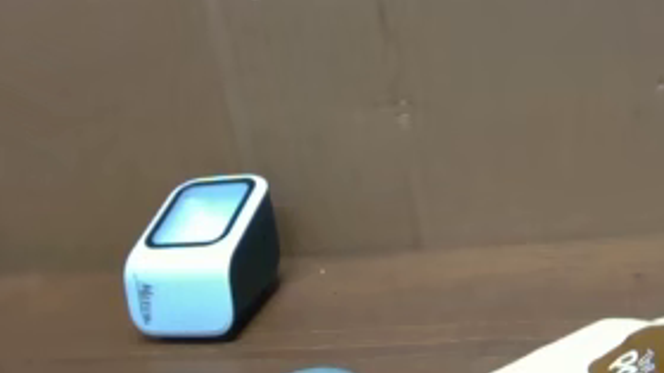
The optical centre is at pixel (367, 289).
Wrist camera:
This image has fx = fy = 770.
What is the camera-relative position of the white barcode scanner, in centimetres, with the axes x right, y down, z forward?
(-11.8, -2.0, 54.9)
